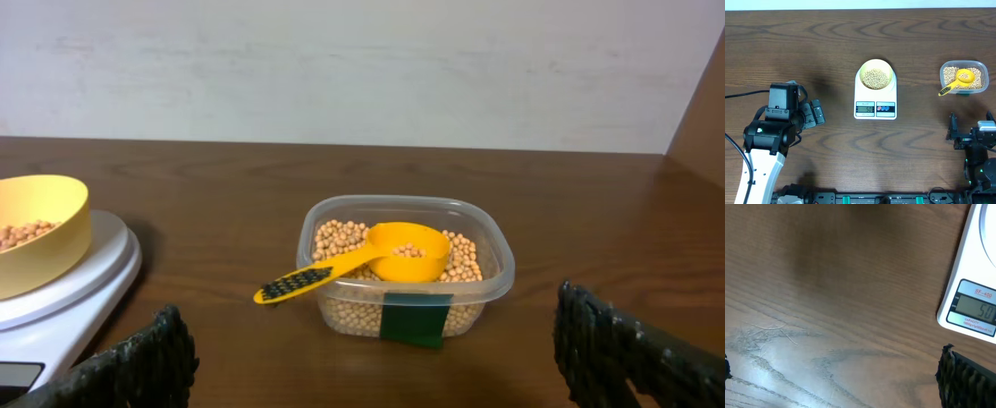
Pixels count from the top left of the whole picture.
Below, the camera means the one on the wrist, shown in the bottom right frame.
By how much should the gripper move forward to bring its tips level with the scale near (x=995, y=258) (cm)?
Roughly 17.3 centimeters ahead of the tips.
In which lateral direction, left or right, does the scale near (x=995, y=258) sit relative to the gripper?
Hmm, right.
